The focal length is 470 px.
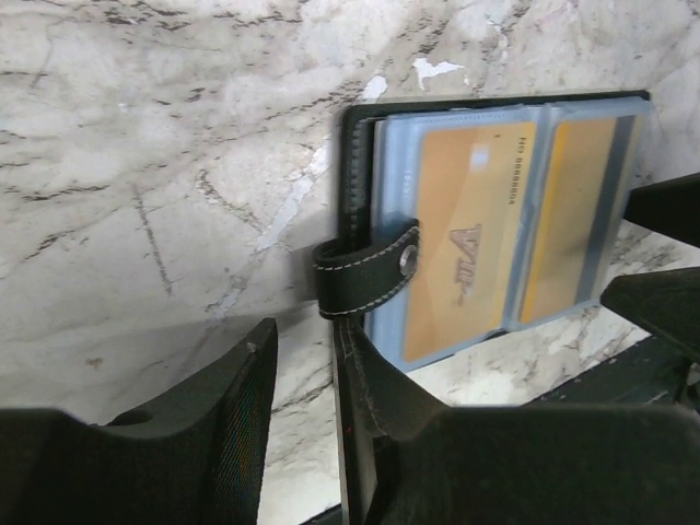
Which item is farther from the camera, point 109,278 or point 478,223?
point 478,223

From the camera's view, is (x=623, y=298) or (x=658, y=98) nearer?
(x=623, y=298)

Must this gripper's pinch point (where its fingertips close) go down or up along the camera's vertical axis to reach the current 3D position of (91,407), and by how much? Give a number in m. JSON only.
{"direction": "down", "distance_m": 0.021}

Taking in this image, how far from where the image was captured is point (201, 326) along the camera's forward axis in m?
0.140

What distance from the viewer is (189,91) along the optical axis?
115 mm

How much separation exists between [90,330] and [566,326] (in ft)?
0.752

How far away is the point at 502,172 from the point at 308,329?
0.287ft

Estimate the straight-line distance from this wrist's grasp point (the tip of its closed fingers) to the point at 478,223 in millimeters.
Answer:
73

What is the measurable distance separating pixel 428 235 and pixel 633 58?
12.8 centimetres

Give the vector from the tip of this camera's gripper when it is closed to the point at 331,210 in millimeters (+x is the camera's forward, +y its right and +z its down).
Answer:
(1, 8, -37)

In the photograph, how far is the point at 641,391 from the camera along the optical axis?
353 millimetres

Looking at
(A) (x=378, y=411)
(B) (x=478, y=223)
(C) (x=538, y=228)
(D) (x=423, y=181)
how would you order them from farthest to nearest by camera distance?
1. (C) (x=538, y=228)
2. (B) (x=478, y=223)
3. (D) (x=423, y=181)
4. (A) (x=378, y=411)

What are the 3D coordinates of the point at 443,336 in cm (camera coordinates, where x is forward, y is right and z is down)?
(18.5, 3.6, 2.9)

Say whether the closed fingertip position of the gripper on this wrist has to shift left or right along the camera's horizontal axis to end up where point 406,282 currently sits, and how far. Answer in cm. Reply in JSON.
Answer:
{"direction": "right", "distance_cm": 3.2}

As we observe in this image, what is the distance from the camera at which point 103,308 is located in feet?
0.399

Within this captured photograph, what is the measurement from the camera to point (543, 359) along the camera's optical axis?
0.842 ft

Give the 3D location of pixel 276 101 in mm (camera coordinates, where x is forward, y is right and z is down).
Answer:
(127, -20, -43)

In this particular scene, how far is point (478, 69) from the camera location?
16.1 cm

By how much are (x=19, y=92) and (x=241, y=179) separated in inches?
2.11

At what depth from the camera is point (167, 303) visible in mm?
131

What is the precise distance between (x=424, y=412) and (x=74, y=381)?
100mm

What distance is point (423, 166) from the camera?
0.149 meters

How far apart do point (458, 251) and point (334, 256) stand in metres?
0.049

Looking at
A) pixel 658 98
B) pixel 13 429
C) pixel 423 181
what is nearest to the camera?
pixel 13 429

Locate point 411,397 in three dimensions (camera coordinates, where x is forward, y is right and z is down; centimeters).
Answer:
(8.3, 1.1, 2.4)

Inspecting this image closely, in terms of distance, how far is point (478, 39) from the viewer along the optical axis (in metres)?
0.157

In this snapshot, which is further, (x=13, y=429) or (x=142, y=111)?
(x=142, y=111)
